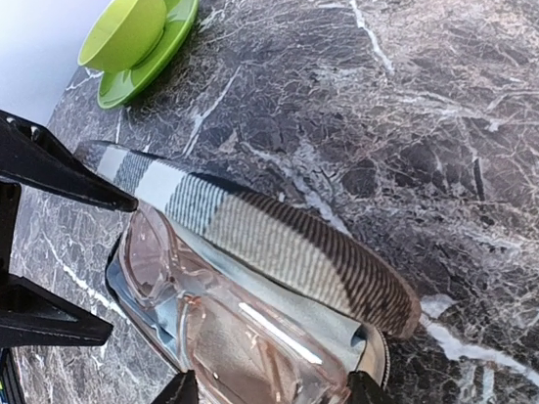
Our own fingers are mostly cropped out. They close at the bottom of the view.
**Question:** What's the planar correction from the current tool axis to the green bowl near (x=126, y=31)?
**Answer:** left: 12.8 cm; up: 13.0 cm

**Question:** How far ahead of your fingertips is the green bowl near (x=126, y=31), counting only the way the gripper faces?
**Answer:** 23.0 cm

